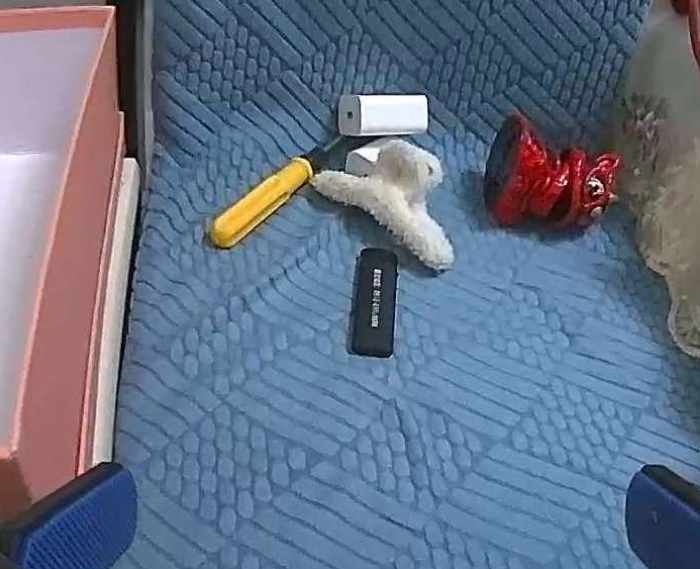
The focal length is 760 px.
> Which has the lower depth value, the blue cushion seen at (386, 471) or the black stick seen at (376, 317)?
blue cushion
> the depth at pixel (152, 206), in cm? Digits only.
50
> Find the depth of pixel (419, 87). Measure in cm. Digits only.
56
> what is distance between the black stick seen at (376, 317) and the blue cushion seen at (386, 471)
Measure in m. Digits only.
0.10
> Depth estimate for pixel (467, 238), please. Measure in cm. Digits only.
52
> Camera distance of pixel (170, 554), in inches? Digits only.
13
